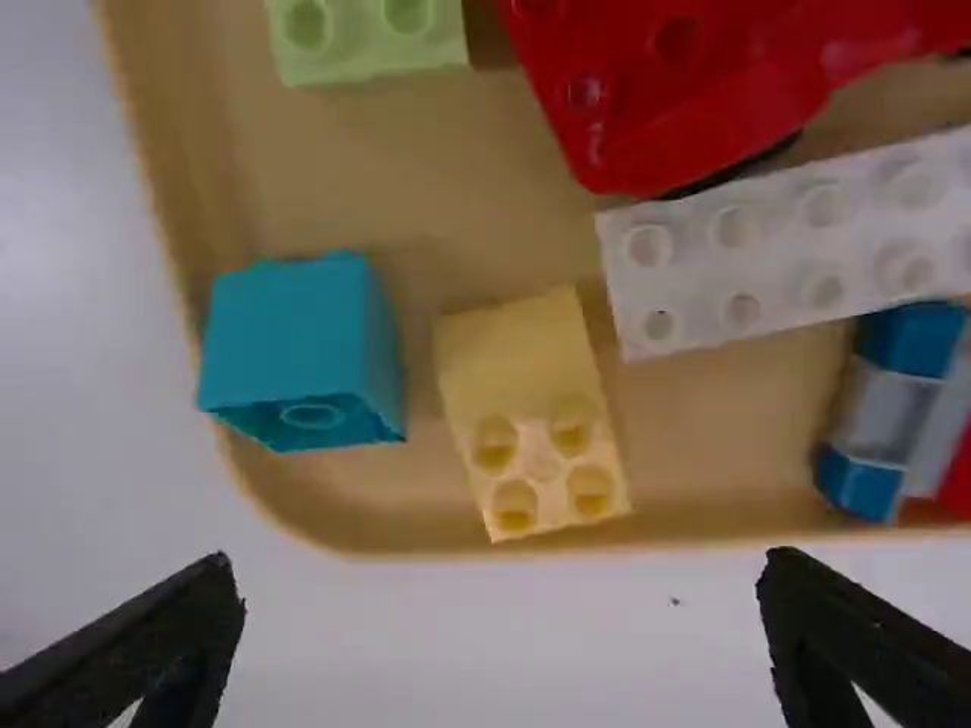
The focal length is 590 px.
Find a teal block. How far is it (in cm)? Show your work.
Position in the image: (296, 338)
Edge pixels: (200, 363), (398, 344)
Span in pixels = √((398 - 200)² + (363 - 344)²) = 199 px
Actual span ≈ 3.9 cm
Distance from the camera = focal length · actual span / span in pixels = 590 · 3.9 / 199 = 11.6 cm
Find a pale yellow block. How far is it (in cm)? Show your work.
Position in the image: (539, 411)
Edge pixels: (500, 307), (556, 529)
Span in pixels = √((556 - 500)² + (529 - 307)²) = 229 px
Actual span ≈ 5.1 cm
Distance from the camera = focal length · actual span / span in pixels = 590 · 5.1 / 229 = 13.1 cm
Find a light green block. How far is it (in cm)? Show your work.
Position in the image: (366, 31)
Edge pixels: (270, 43), (466, 43)
Span in pixels = 466 - 270 = 196 px
Actual span ≈ 3.2 cm
Distance from the camera = focal length · actual span / span in pixels = 590 · 3.2 / 196 = 9.6 cm
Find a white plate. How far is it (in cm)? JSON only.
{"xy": [782, 244], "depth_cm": 10.9}
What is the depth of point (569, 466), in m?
0.124
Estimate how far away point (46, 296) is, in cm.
13.7
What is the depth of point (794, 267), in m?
0.110
